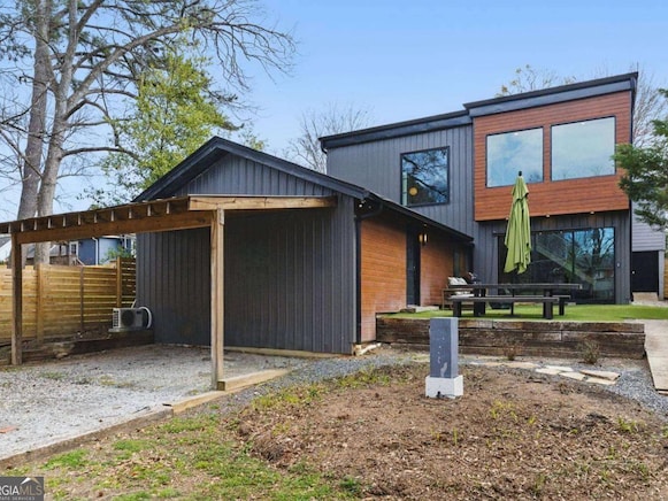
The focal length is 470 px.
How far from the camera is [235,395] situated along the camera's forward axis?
5.26m

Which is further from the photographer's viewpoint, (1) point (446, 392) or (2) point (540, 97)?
(2) point (540, 97)

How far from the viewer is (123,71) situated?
49.1 ft

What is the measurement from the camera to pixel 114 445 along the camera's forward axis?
371 cm

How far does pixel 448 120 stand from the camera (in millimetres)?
12661

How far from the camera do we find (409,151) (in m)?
13.2

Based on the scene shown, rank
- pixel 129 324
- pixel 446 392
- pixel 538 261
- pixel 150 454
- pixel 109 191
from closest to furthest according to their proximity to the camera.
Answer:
pixel 150 454, pixel 446 392, pixel 129 324, pixel 538 261, pixel 109 191

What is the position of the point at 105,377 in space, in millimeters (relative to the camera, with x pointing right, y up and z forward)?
(-3171, -1761, 6512)

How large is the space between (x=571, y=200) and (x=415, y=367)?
7.23m

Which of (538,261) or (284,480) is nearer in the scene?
(284,480)

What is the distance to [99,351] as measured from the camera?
887 cm

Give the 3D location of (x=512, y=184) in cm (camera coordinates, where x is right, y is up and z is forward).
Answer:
(452, 168, 1182)

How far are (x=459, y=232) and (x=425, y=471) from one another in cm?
929

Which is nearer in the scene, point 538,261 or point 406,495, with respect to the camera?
point 406,495

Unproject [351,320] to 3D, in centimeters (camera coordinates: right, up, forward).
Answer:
(28, -114, 765)

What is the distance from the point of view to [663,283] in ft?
56.3

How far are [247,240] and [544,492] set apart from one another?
6.98m

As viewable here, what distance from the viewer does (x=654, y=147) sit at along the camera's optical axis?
9.34m

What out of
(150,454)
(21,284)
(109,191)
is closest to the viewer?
(150,454)

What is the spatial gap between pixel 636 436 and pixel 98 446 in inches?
163

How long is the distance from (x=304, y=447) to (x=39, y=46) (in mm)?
13780

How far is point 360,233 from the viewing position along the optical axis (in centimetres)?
787

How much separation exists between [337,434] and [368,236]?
16.2 feet
